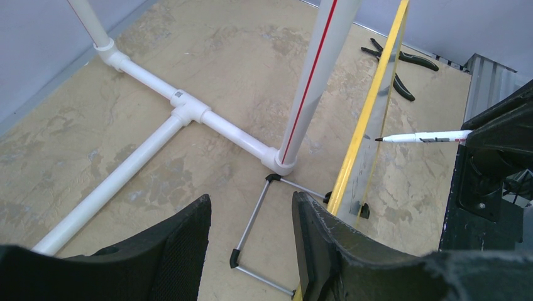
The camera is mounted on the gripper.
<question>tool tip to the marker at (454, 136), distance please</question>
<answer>8.0 inches</answer>
